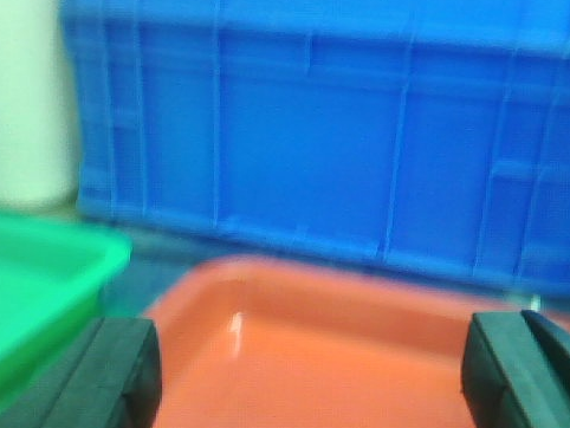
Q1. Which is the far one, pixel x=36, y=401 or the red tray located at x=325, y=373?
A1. The red tray located at x=325, y=373.

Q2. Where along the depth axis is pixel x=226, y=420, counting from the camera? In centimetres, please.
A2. 27.9 centimetres.

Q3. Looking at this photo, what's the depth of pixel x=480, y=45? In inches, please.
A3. 13.9 inches.

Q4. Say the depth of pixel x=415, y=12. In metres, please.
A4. 0.364 metres.

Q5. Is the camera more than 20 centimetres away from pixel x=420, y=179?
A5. Yep.

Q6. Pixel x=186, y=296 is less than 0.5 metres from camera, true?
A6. Yep.

